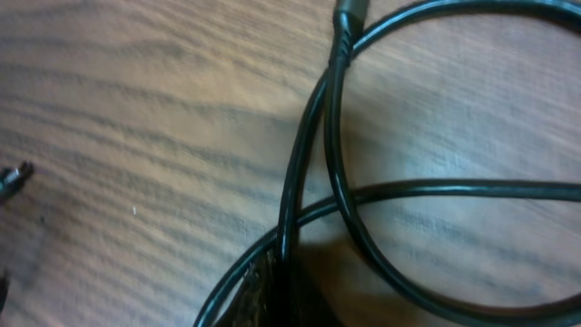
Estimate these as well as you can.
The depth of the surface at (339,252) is 9.3 cm.
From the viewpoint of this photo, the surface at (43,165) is 12.1 cm away.
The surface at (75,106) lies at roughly 11.9 cm from the camera.
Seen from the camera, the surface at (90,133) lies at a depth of 11.7 cm.
